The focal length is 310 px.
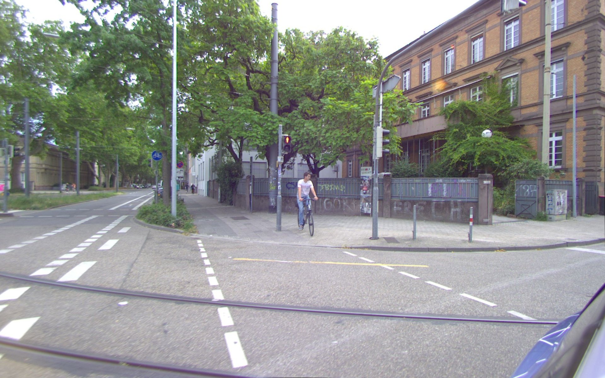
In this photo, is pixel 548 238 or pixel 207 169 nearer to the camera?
pixel 548 238

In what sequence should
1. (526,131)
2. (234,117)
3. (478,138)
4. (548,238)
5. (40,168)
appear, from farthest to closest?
(40,168) → (526,131) → (478,138) → (234,117) → (548,238)

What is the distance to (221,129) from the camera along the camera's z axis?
14472 mm

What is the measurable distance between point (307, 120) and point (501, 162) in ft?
40.5

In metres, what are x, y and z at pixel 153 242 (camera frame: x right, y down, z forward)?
(-4.03, 1.51, 8.68)

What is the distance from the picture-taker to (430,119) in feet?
84.2

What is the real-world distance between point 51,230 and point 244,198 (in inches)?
363

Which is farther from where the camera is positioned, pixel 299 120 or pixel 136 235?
pixel 299 120

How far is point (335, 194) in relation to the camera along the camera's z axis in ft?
49.3

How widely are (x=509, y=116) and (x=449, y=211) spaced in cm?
1430

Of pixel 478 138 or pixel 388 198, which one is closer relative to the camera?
pixel 388 198

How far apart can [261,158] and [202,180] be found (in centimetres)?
2808

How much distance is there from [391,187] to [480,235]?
4.39 m

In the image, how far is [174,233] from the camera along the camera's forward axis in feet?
34.2

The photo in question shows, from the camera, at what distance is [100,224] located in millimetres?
12539

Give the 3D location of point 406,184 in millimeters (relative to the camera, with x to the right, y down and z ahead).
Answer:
(4672, -40, 13582)

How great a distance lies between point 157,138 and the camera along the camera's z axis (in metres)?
14.1

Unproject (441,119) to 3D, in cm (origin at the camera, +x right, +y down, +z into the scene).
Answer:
(1127, -500, 2462)

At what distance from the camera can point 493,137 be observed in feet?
63.9

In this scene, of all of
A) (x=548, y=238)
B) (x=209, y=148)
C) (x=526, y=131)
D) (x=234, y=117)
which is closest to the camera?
(x=548, y=238)

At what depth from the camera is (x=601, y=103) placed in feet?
57.7

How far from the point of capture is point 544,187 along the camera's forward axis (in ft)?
46.6

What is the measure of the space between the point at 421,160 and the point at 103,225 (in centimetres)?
2418
